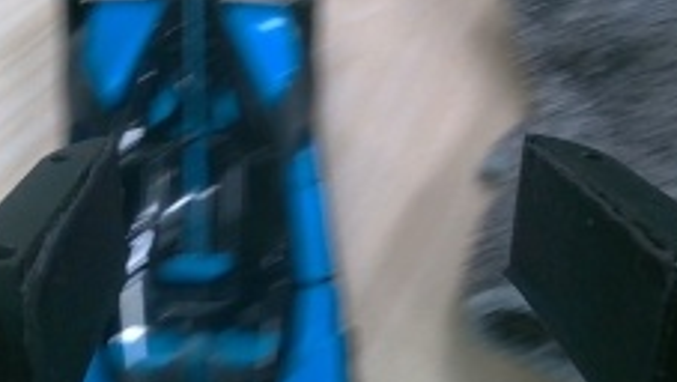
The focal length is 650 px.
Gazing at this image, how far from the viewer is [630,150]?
18.6cm

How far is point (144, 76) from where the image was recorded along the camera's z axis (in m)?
0.15

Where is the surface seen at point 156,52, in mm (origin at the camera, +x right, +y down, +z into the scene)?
(-46, -35, 156)

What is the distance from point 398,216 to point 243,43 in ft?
0.21

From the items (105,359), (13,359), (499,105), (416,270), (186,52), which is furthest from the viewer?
(499,105)

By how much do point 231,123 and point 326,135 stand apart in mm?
43

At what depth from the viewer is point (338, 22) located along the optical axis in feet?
0.69

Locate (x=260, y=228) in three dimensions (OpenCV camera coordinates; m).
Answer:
(-0.018, 0.008, 0.146)

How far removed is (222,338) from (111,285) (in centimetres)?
4.7

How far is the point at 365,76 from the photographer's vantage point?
0.20 metres

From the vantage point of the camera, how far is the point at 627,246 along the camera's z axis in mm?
80

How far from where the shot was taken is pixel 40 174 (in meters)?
0.08

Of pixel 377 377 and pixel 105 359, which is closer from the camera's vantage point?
pixel 105 359

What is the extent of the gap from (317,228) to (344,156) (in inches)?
1.68

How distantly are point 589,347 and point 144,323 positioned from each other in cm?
8.5

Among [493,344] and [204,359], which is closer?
[204,359]

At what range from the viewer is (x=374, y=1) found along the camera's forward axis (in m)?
0.22

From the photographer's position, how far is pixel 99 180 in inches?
3.39

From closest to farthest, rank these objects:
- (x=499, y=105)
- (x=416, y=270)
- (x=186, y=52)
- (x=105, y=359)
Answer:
(x=105, y=359) → (x=186, y=52) → (x=416, y=270) → (x=499, y=105)

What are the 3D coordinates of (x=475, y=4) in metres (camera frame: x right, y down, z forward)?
(0.047, -0.065, 0.228)

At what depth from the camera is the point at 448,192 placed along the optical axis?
0.629 feet

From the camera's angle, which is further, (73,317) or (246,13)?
(246,13)
